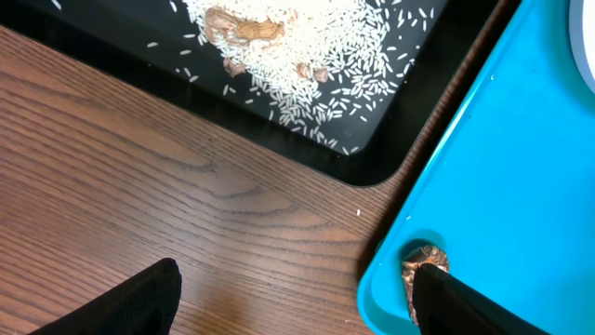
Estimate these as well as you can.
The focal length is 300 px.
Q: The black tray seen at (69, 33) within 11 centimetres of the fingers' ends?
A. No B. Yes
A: A
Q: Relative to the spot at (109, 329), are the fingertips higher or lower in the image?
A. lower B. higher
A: B
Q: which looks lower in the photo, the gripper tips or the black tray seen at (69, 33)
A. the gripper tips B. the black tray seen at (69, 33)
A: A
